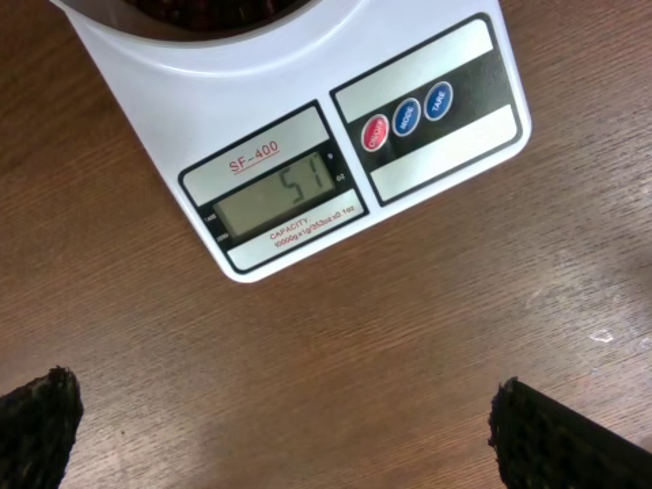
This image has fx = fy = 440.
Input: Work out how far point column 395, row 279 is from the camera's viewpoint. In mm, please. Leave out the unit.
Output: 229
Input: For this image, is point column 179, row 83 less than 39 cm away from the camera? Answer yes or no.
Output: Yes
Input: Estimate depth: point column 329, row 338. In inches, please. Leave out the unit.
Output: 9.3
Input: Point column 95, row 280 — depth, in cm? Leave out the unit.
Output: 22.0
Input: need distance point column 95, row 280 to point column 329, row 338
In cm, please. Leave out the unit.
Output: 12.6
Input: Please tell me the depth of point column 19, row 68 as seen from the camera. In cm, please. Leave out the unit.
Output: 19.1
